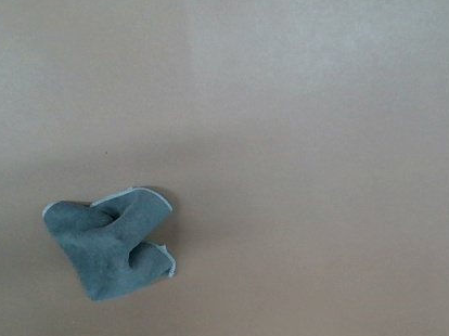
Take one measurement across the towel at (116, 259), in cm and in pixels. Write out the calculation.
True size ~ 13.3 cm
Edges: (104, 198), (123, 295)
Apparent size = sqrt((123 - 104)**2 + (295 - 198)**2) = 99 px
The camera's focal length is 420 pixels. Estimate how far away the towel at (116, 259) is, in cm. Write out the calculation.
Depth = focal length * true size / apparent size = 420 * 13.3 / 99 = 56.4 cm
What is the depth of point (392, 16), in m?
0.51
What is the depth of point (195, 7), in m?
0.50
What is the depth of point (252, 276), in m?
0.61
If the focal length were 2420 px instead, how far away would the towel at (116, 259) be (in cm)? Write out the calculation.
Depth = focal length * true size / apparent size = 2420 * 13.3 / 99 = 325.1 cm
